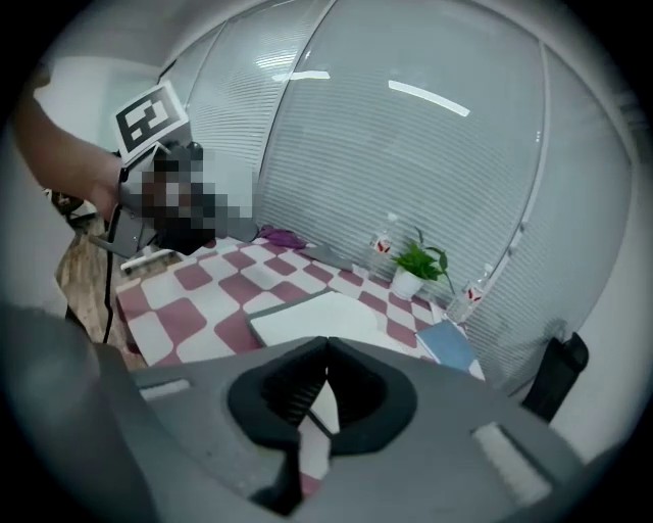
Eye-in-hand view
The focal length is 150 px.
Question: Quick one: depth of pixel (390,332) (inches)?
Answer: 12.7 in

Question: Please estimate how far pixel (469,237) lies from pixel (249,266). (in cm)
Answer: 73.5 cm

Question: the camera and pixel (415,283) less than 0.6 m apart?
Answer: yes

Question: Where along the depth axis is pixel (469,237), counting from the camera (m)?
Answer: 0.444 m

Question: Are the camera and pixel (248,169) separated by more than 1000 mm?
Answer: no

